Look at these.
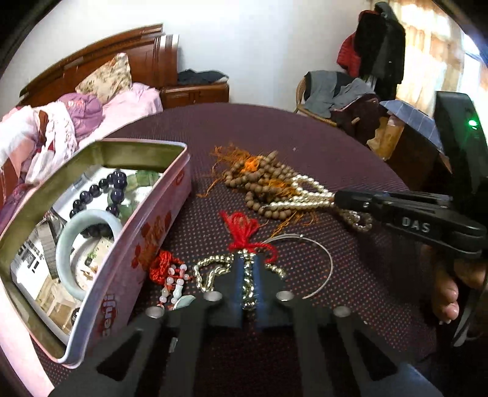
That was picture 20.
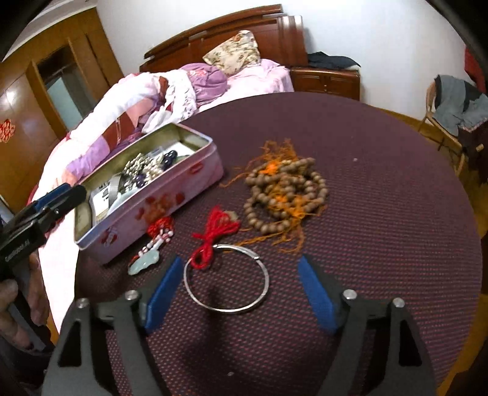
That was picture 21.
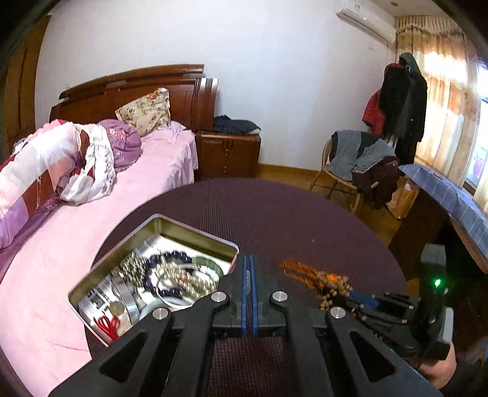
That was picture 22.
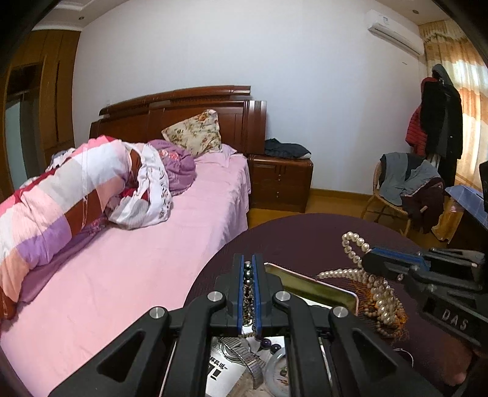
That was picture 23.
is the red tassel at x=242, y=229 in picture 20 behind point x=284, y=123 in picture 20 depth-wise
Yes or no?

no

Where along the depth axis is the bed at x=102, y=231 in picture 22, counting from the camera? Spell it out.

forty-six centimetres

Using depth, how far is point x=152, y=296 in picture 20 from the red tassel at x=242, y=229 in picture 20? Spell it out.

nine centimetres

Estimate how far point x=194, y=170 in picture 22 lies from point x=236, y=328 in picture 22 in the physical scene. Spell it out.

one hundred forty-seven centimetres

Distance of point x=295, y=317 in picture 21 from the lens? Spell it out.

eleven centimetres

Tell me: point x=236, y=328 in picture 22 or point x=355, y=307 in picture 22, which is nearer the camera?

point x=236, y=328 in picture 22

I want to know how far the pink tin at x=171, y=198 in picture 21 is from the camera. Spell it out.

twenty centimetres

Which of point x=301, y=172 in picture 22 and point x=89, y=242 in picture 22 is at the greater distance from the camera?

point x=301, y=172 in picture 22

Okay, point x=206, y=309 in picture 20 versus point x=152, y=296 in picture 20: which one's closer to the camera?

point x=206, y=309 in picture 20

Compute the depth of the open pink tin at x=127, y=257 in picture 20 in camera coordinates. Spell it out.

ten centimetres

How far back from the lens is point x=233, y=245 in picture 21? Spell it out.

sixteen centimetres

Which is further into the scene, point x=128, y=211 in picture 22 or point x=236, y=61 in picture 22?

point x=236, y=61 in picture 22

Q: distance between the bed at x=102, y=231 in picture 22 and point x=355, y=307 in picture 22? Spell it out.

sixty-six centimetres

